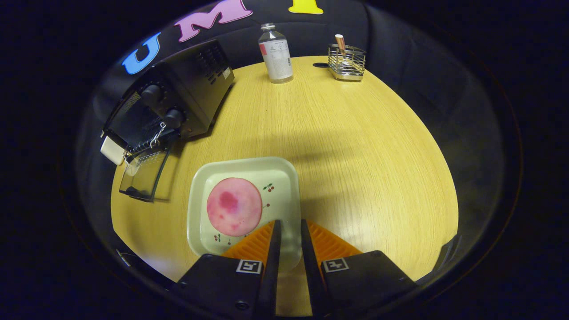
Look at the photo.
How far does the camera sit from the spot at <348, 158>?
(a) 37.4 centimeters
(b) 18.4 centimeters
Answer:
(b)
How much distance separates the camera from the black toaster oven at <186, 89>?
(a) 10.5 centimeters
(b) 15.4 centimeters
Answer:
(b)
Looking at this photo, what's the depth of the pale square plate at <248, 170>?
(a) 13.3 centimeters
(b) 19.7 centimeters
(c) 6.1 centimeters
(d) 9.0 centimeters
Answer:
(b)
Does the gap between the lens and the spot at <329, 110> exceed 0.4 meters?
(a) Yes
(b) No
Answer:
(b)
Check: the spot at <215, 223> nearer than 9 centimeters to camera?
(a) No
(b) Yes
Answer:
(a)
